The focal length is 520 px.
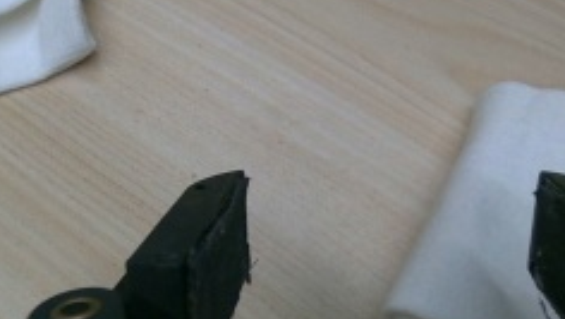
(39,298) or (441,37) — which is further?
(441,37)

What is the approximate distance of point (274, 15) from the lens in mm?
181

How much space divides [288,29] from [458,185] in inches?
3.24

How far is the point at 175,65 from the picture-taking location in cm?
16.9

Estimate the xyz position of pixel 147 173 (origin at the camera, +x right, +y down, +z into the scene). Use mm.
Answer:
(-37, 4, 150)

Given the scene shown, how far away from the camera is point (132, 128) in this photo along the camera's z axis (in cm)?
15.7

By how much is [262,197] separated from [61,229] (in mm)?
52

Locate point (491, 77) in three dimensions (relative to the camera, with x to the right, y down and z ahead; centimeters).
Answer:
(7.0, -2.7, 16.7)

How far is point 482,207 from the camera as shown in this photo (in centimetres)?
12.1

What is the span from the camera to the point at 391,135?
15.6 cm

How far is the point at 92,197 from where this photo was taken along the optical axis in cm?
14.6

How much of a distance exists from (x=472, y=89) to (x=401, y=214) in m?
0.053

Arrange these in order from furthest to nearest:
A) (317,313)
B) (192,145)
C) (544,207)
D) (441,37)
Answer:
(441,37), (192,145), (317,313), (544,207)

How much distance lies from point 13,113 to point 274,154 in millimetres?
76

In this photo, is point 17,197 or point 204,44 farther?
point 204,44

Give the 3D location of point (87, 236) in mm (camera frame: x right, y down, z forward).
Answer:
(-50, 20, 141)

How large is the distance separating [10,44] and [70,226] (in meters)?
0.063

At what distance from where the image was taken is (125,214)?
0.143 metres

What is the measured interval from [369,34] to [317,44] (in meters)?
0.019

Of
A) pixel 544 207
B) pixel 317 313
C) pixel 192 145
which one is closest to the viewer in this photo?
pixel 544 207

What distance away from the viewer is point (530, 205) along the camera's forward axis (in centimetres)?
12.2

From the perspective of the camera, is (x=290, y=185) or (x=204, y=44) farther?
(x=204, y=44)

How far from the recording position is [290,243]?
0.454 ft
